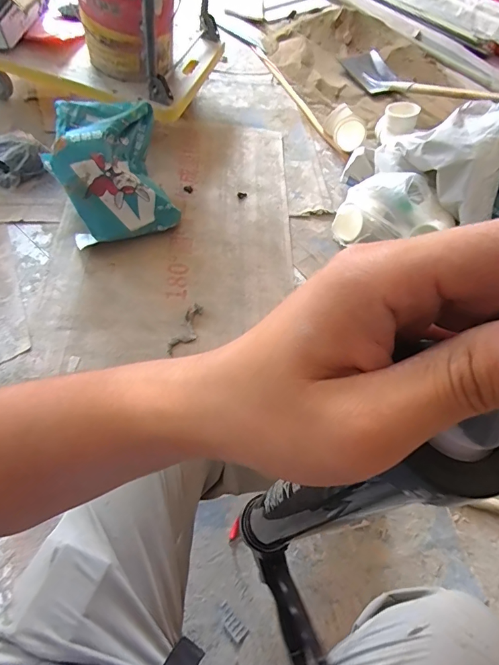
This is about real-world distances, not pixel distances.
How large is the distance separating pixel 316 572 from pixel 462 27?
105.74 inches

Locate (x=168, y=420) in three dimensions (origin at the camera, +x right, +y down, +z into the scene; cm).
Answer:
(-3.1, 3.4, 15.6)

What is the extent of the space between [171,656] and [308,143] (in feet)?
5.275

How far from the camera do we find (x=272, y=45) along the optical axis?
6.185 feet

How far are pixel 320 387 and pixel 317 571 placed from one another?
0.858m

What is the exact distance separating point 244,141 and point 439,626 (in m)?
1.508

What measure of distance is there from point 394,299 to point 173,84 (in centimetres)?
141.1

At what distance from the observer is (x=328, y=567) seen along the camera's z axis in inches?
32.76

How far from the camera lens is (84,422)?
18.6 centimetres

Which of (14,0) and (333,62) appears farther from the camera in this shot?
(333,62)

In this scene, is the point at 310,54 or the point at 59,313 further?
the point at 310,54

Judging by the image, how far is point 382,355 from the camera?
0.403 ft

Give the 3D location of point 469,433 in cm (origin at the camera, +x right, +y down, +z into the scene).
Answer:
(8.0, 3.7, 14.6)

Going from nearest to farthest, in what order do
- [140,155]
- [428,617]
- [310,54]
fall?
1. [428,617]
2. [140,155]
3. [310,54]

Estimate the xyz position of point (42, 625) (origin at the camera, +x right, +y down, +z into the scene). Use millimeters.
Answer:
(-210, 298, 407)

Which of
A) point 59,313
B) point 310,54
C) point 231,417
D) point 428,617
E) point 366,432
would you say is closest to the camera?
point 366,432

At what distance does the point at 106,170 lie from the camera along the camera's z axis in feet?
3.345

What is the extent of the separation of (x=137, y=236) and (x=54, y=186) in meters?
0.333

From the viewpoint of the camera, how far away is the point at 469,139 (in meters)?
1.111

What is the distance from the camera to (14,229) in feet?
3.885

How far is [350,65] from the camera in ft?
6.370

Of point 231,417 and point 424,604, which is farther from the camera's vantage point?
point 424,604

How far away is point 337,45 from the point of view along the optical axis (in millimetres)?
1950
